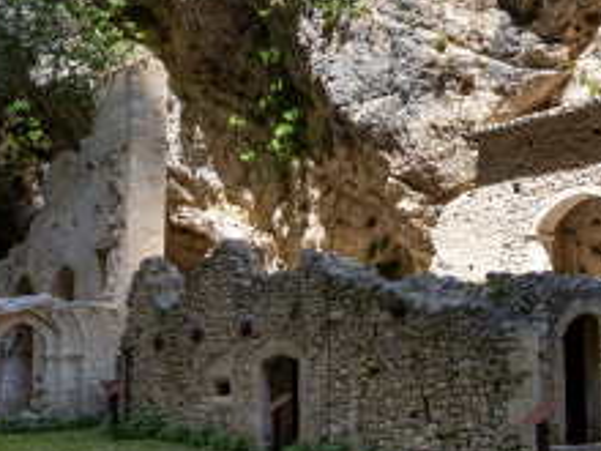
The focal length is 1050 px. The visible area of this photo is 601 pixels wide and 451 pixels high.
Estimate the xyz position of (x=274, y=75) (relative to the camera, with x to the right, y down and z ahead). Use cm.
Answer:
(-55, -350, 2470)

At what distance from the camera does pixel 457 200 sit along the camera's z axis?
22358 millimetres

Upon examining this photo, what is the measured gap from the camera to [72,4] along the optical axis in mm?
26720

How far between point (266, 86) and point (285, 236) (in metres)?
3.55

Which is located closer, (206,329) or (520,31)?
(206,329)

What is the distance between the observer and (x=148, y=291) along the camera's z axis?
18927 mm

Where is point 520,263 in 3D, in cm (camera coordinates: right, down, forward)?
(458, 81, 2145)

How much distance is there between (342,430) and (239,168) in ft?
43.6

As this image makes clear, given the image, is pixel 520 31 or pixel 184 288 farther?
pixel 520 31

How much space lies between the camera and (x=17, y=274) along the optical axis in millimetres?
28594

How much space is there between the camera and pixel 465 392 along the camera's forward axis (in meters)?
11.4

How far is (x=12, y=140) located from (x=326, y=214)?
384 inches

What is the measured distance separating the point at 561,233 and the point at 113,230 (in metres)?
10.3

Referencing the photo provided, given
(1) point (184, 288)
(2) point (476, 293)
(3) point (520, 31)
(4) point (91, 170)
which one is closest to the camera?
(2) point (476, 293)

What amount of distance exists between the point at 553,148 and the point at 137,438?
389 inches

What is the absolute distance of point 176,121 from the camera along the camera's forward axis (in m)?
26.5

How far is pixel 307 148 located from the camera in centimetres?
2441

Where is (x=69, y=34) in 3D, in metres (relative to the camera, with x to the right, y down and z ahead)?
(-5.47, -4.66, 26.61)

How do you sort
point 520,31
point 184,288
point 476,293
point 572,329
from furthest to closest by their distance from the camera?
point 520,31 → point 184,288 → point 572,329 → point 476,293

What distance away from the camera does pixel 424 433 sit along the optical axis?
39.4 ft

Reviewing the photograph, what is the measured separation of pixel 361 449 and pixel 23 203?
19.1 m

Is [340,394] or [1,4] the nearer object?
[340,394]

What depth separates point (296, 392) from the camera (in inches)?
597
